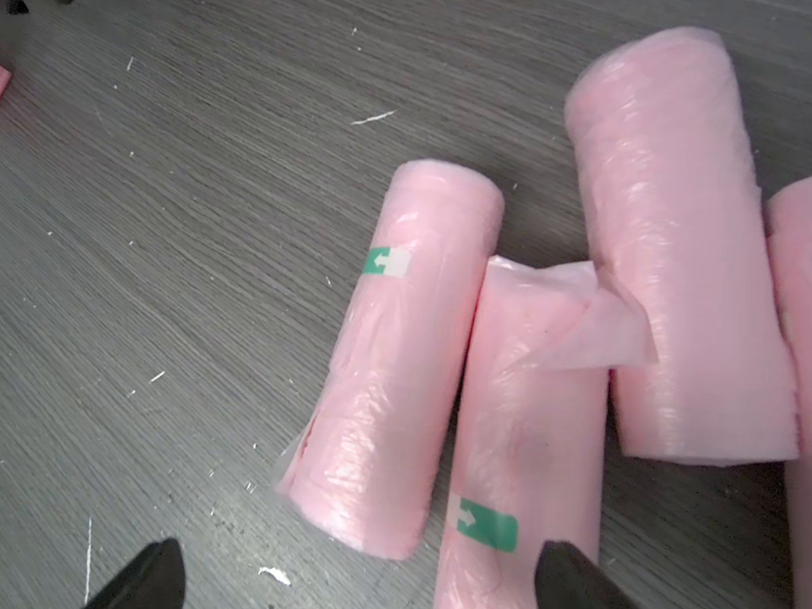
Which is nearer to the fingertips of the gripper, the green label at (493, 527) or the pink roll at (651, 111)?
Comparing the green label at (493, 527) with the pink roll at (651, 111), the fingertips are nearer to the green label.
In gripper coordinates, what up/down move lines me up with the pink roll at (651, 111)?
The up/down offset of the pink roll at (651, 111) from the tool axis, in the gripper's own frame, is 73 mm up.
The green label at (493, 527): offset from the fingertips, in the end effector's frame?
Using the gripper's own axes, the move from the fingertips to the green label at (493, 527) is 38 mm right, 33 mm down and 35 mm forward.
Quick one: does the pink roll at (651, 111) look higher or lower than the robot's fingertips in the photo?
In the photo, the pink roll at (651, 111) appears higher than the robot's fingertips.
